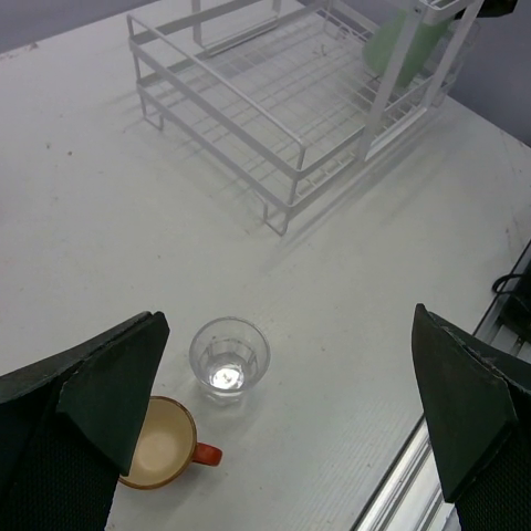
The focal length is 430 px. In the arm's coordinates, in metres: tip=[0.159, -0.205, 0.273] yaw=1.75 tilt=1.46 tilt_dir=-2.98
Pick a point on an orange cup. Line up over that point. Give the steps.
Orange cup: pixel (168, 447)
Going straight down, the gripper lands at: (238, 476)
Offset right in the picture ~ -0.055 m
Offset up in the picture ~ 0.010 m
Picture right, in the arm's axes = (cos(yaw), sin(yaw)) = (cos(1.75), sin(1.75)) = (-0.178, 0.984)
Picture up, in the arm's axes = (-sin(yaw), cos(yaw)) = (-0.984, -0.178)
Move = offset right * picture right + offset up * picture up = -0.055 * (-0.178, 0.984) + 0.010 * (-0.984, -0.178) = (0.000, -0.056) m
Target = tip + move = (0.159, -0.205) + (0.000, -0.056) = (0.159, -0.261) m
Distance to move = sqrt(0.000**2 + (-0.056)**2) = 0.056 m
Lined up before the move (within 0.02 m)? 0.056 >= 0.02, so no
